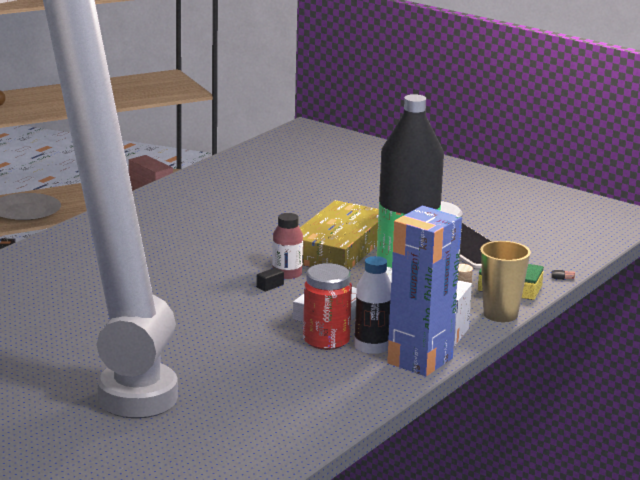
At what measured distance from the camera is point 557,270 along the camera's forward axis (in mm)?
2692

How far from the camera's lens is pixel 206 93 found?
4.326 metres

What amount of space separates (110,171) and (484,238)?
823 millimetres

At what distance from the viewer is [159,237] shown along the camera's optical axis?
2794mm

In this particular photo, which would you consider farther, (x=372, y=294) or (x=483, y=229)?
(x=483, y=229)

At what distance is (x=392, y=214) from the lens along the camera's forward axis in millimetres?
2512

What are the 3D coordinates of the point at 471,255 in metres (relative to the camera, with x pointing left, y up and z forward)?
(-0.232, -0.024, 2.743)

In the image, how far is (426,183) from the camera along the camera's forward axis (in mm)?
2489

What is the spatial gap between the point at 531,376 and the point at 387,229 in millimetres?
781

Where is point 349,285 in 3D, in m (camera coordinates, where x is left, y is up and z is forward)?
(-0.040, -0.062, 2.439)

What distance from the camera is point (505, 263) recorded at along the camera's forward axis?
98.52 inches

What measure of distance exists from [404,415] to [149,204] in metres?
0.770

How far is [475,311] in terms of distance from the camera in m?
2.580

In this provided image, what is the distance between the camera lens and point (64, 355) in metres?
2.418

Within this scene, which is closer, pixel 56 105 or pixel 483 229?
pixel 483 229

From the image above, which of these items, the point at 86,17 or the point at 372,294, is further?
the point at 372,294

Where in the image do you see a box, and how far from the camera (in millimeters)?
[340,235], 2714 millimeters

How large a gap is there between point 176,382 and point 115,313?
12.9cm
